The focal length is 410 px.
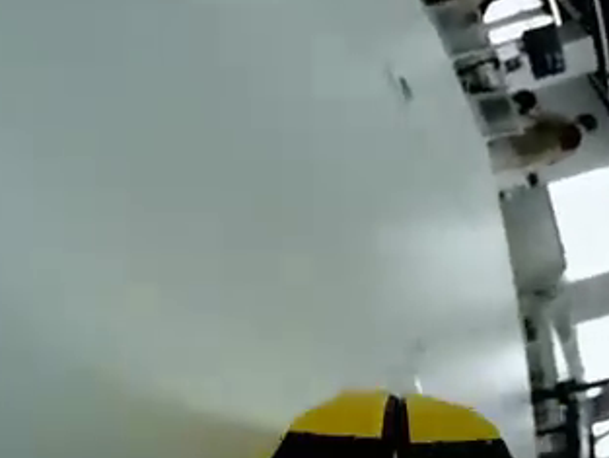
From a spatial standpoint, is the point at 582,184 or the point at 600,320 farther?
the point at 582,184

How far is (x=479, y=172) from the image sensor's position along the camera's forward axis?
90.3 cm

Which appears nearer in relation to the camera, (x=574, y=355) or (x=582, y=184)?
(x=574, y=355)

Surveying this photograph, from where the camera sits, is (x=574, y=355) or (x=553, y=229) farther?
(x=574, y=355)

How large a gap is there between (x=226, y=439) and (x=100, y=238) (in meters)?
0.090

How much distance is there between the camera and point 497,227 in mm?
916

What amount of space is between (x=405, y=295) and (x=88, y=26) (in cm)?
30.1

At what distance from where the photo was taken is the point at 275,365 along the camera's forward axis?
0.188 meters

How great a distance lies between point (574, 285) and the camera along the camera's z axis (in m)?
4.163

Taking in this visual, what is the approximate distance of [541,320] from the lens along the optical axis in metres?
2.093

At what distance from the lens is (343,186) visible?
296mm

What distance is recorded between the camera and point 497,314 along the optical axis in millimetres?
660

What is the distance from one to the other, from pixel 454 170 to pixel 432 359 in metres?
0.395

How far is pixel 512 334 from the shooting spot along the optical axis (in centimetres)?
74.4

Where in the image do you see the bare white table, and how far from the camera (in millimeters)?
(125,143), 149 millimeters

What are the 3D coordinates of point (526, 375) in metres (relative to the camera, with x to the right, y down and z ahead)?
(0.474, 0.337, 0.780)

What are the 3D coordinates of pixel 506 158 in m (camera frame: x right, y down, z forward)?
(1.732, -0.601, 3.218)

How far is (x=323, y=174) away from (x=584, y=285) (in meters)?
5.096
